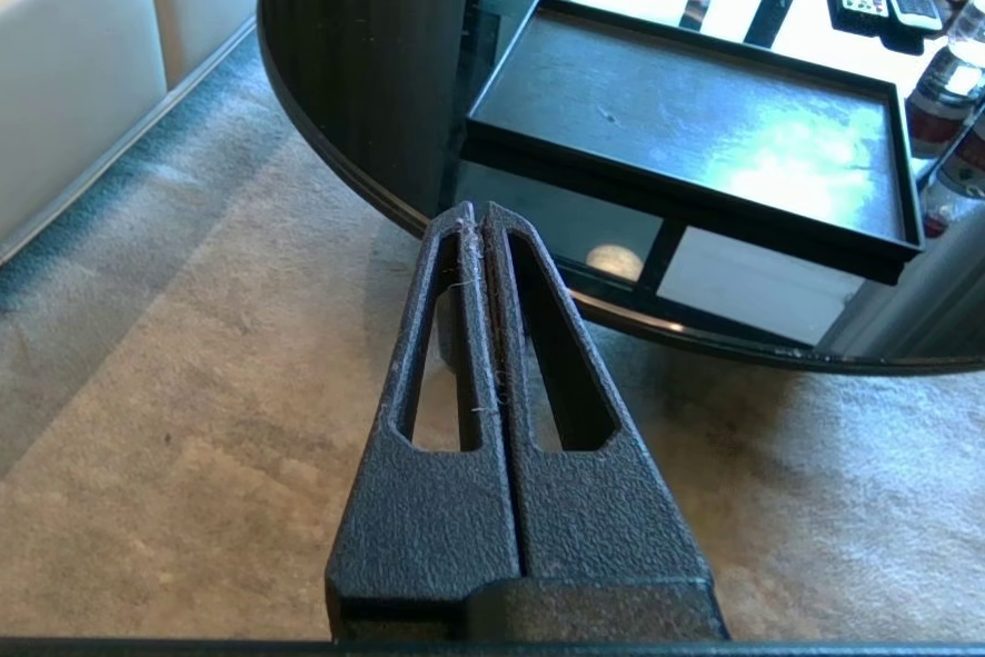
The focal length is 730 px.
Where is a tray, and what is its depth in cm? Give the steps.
Location: (734, 138)
Edge pixels: (495, 67), (914, 190)
Apparent size = √((914 - 495)² + (190 - 67)²) = 437 px
True size ≈ 36.2 cm
Distance from the camera = focal length × true size / apparent size = 730 × 36.2 / 437 = 60.5 cm
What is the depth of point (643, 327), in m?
0.486
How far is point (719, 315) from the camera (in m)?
0.494
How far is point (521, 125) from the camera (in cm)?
61.5
